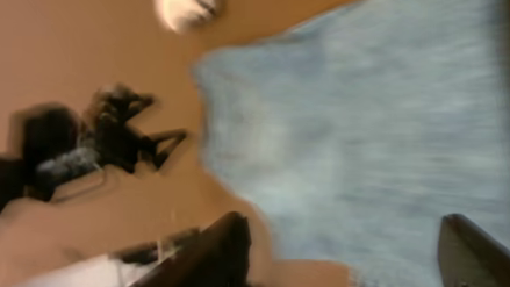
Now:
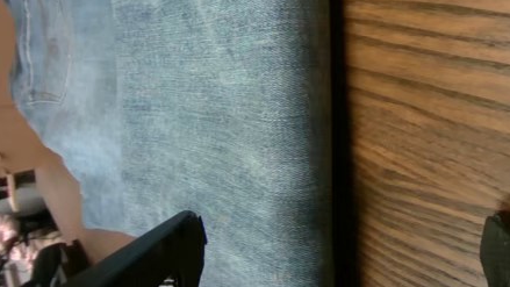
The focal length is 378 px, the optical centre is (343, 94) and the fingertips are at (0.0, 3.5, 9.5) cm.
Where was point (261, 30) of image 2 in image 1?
[482, 66]
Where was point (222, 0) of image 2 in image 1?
[444, 52]
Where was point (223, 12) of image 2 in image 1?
[444, 59]
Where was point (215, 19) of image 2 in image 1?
[434, 66]
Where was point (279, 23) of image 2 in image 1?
[497, 59]
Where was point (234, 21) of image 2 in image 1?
[455, 64]
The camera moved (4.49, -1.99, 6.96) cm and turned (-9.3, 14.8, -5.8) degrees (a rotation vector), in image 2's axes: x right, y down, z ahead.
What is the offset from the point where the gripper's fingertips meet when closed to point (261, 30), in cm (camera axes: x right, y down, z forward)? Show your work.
Match in image 1: (482, 66)
Lens distortion: small
Corrected for the turn = (482, 66) rotated by (9.3, -14.8, 5.8) degrees = (386, 15)
Parallax in x = 386 - 261 = 125 px
Pixels from centre = 386 - 343 = 43 px
Depth = (focal length * move right - pixels from centre * move ahead) / parallax = (378 * 4.49 - 43 * 6.96) / 125 = (1697.22 - 299.28) / 125 = 1397.94 / 125 = 11.2 cm
Right of the camera = (x - centre x) * depth / focal length = (261 - 343) * 11.2 / 378 = -2.4 cm
Down from the camera = (y - centre y) * depth / focal length = (30 - 94) * 11.2 / 378 = -1.9 cm
Offset = (right, down, depth) - fingertips = (-2.4, -1.9, 11.2) - (0.0, 3.5, 9.5) = (-2.4, -5.4, 1.7) cm
Would closing now pinch that exact spot? no
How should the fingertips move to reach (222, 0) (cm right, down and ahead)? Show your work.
Match in image 1: (444, 52)
Lens distortion: small
Corrected for the turn = (444, 52) rotated by (9.3, -14.8, 5.8) degrees = (352, -4)
Parallax in x = 352 - 222 = 130 px
Pixels from centre = 352 - 343 = 9 px
Depth = (focal length * move right - pixels from centre * move ahead) / parallax = (378 * 4.49 - 9 * 6.96) / 130 = (1697.22 - 62.64) / 130 = 1634.58 / 130 = 12.6 cm
Right of the camera = (x - centre x) * depth / focal length = (222 - 343) * 12.6 / 378 = -4.0 cm
Down from the camera = (y - centre y) * depth / focal length = (0 - 94) * 12.6 / 378 = -3.1 cm
Offset = (right, down, depth) - fingertips = (-4.0, -3.1, 12.6) - (0.0, 3.5, 9.5) = (-4.0, -6.6, 3.1) cm
Would closing now pinch that exact spot? no
